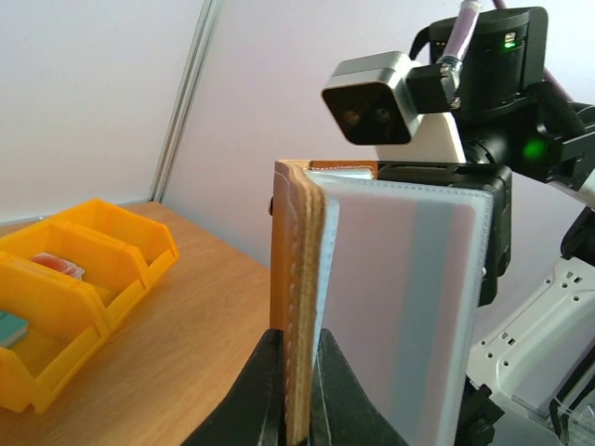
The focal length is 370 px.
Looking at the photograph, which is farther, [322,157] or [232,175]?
[232,175]

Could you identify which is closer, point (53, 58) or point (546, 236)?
point (53, 58)

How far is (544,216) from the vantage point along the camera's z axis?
2.146ft

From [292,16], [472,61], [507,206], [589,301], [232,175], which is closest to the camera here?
[507,206]

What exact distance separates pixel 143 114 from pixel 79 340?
21.83 inches

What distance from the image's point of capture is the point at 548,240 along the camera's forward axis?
2.161 feet

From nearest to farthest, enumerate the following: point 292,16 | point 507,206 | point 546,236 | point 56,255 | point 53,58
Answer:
point 507,206 → point 56,255 → point 53,58 → point 546,236 → point 292,16

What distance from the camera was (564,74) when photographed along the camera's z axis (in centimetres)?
59.9

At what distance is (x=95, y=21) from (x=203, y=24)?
264 mm

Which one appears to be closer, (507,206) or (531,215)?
(507,206)

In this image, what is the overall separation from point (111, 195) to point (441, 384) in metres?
0.86

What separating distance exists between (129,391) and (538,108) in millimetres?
487

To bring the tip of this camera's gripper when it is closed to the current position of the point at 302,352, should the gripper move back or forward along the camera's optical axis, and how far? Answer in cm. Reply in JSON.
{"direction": "back", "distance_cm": 2.7}

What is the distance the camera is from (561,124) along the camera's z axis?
0.783 feet

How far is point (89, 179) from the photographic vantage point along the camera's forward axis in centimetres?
76.5

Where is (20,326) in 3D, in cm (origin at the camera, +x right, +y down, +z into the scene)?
(-32.2, 12.5, 42.4)

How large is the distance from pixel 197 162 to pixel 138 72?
0.24 m

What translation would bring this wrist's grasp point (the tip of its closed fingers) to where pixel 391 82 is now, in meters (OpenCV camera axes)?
(0.044, -0.097, 0.071)

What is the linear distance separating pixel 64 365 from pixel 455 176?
42.0 centimetres

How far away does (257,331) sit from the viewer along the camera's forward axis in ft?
2.02

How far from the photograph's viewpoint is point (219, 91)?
85.3 cm

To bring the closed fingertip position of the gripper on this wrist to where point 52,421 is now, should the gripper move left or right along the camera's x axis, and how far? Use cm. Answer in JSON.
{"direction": "left", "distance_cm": 24.4}

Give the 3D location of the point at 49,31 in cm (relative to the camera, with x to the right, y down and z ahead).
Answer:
(-38.4, -29.6, 56.5)

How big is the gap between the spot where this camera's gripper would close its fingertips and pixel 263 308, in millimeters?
605

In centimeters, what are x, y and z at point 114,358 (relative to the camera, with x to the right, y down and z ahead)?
(-22.8, 17.5, 45.8)

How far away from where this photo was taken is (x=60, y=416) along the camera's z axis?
36.9 cm

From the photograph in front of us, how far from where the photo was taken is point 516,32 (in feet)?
0.68
